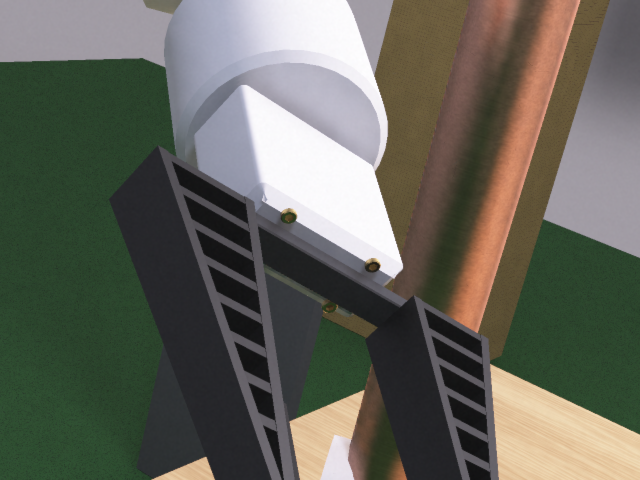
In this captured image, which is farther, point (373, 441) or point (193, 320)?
point (373, 441)

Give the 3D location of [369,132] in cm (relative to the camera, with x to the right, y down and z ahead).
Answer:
(1.7, -3.6, 44.9)

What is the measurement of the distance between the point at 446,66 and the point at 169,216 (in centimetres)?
330.7

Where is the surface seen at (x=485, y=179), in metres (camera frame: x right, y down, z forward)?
(0.075, -0.027, 0.602)

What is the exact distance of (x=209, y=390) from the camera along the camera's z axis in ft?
1.048

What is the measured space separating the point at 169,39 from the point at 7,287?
322.6 centimetres

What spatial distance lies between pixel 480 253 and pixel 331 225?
0.233m

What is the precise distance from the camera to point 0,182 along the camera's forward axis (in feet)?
14.435

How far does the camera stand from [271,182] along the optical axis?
38.9 cm

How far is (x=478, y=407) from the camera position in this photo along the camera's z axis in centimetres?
39.2

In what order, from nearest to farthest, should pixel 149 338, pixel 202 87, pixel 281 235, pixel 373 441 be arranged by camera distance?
pixel 281 235 < pixel 202 87 < pixel 373 441 < pixel 149 338

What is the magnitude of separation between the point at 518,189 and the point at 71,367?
8.945 ft

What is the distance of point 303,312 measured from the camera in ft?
8.345

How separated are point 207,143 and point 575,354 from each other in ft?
12.611

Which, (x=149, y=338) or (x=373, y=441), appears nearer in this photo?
(x=373, y=441)

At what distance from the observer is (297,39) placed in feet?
1.419

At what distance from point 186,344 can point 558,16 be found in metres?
0.301

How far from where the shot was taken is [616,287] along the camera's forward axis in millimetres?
4936

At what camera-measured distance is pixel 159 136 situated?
5406 millimetres

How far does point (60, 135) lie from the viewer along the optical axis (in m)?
5.082

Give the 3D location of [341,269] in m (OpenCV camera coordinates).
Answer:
(0.006, 0.009, 0.401)

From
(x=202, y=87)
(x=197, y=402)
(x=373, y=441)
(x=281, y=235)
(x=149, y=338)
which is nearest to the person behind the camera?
(x=197, y=402)

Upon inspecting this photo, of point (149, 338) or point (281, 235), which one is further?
point (149, 338)
